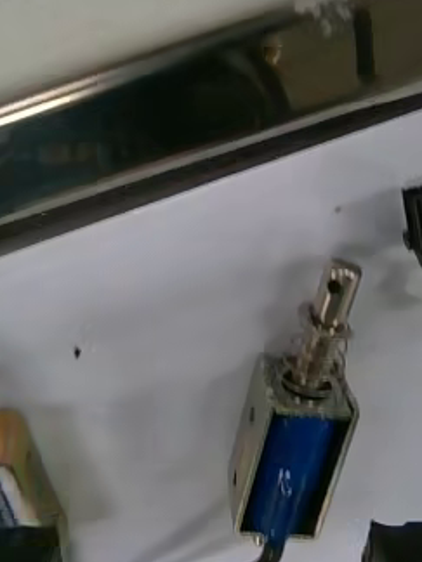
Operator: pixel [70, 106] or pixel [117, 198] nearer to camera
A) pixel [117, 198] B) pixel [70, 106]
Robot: B
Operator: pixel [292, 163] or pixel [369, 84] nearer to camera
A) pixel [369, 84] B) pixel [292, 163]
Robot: A
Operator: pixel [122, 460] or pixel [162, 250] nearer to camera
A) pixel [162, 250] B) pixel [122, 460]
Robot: A
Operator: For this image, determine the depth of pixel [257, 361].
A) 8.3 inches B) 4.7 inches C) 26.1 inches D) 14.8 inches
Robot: B
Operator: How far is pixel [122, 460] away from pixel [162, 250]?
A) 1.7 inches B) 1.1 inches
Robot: A
